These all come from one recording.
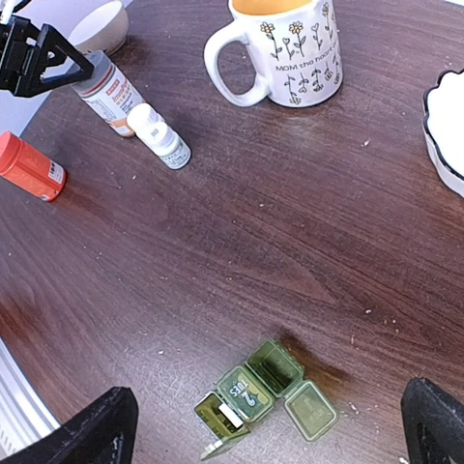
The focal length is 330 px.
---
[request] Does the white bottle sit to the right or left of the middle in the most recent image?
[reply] Left.
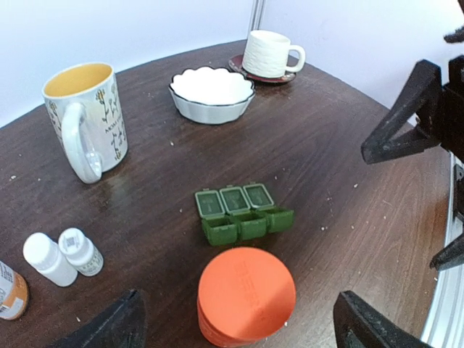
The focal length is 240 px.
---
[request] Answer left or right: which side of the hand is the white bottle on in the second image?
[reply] Left.
